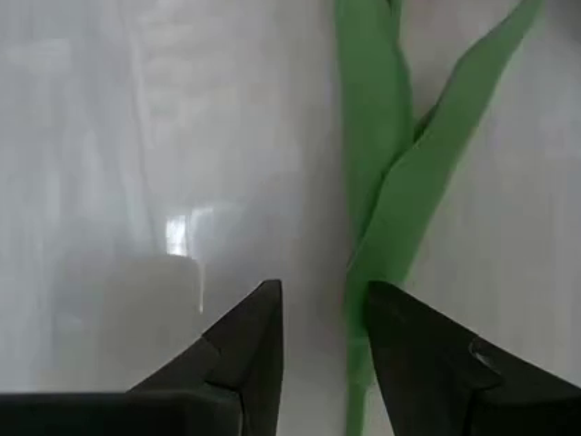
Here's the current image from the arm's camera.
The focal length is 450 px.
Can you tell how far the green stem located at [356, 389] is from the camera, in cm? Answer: 12.1 cm
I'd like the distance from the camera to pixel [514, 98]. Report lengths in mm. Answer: 122 mm
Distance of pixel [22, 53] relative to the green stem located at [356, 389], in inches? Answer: 5.1 in
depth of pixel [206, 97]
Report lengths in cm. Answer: 12.2 cm
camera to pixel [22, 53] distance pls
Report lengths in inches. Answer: 4.8 in
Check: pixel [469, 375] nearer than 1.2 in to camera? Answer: nope
